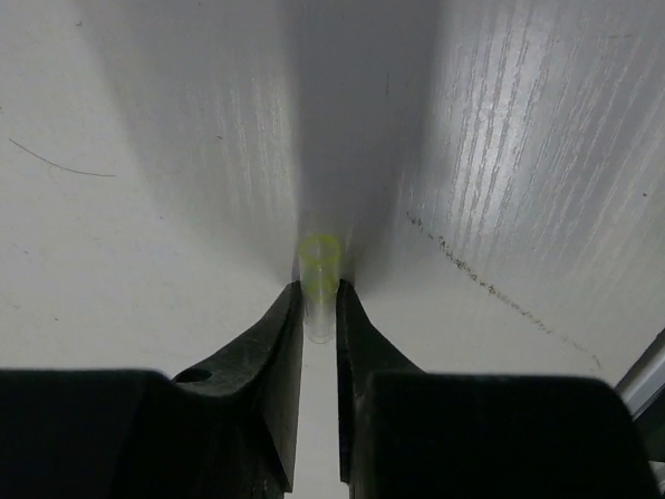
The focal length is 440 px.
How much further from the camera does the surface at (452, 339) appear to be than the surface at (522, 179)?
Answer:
0.051 m
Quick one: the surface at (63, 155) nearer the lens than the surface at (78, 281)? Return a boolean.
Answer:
true
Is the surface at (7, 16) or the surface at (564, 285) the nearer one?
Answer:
the surface at (7, 16)
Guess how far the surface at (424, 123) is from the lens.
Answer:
0.102 m
